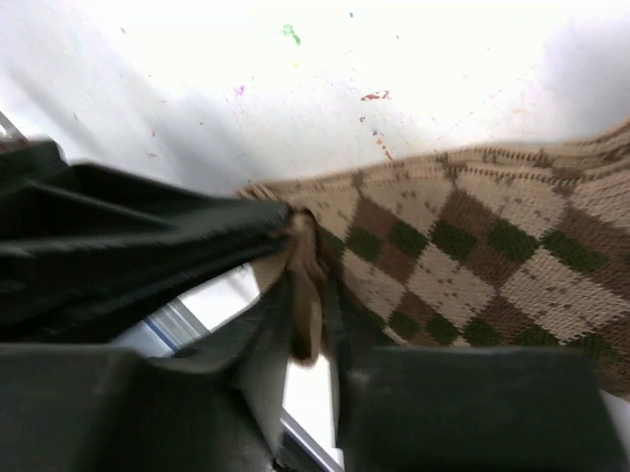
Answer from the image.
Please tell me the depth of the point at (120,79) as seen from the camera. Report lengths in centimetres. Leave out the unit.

16.5

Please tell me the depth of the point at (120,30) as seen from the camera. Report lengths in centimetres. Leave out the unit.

14.7

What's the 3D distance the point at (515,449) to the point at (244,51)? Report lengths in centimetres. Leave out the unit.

12.6

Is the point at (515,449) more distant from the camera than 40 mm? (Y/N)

N

